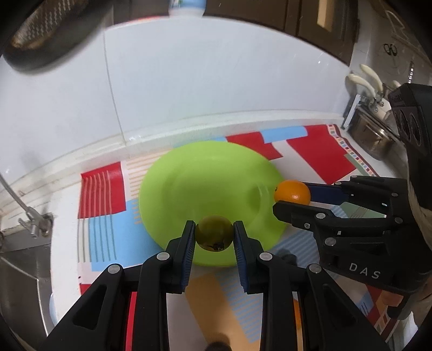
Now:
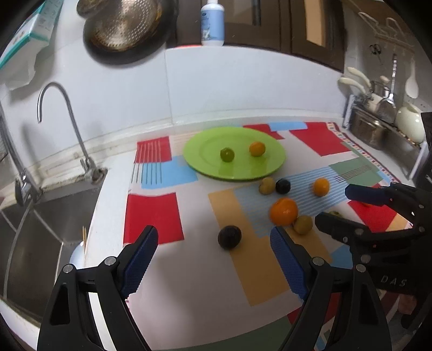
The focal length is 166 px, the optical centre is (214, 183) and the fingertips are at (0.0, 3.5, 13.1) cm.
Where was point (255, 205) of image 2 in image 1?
[249, 301]
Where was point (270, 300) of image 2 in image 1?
out of view
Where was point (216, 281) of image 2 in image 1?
out of view
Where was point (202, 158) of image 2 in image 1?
[167, 207]
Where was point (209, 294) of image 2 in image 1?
out of view
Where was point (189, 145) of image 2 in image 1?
[147, 186]
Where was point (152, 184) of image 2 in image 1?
[105, 261]
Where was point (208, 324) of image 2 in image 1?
out of view
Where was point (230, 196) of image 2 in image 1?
[211, 287]
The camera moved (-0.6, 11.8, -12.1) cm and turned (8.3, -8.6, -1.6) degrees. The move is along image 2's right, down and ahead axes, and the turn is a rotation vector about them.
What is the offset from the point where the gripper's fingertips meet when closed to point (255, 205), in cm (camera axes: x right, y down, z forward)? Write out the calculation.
Same point in image 1: (249, 301)
Lens distortion: too large to triangulate
Estimated depth ≈ 24.5 cm
Right of the camera ≈ 6.3 cm
Down from the camera ≈ 3.4 cm
Offset = (right, down, depth) − fingertips = (6.3, 3.4, 24.5) − (0.0, 3.5, 13.1) = (6.3, -0.1, 11.4) cm
Is that point where the fingertips would close? no
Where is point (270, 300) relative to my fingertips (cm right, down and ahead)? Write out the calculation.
Same point in image 1: out of view, so can't triangulate
Estimated depth ≈ 13.8 cm
Right of the camera ≈ 6.0 cm
Down from the camera ≈ 12.5 cm
Offset = (right, down, depth) − fingertips = (6.0, 12.5, 13.8) − (0.0, 3.5, 13.1) = (6.0, 9.0, 0.7) cm
Is that point where the fingertips would close? no
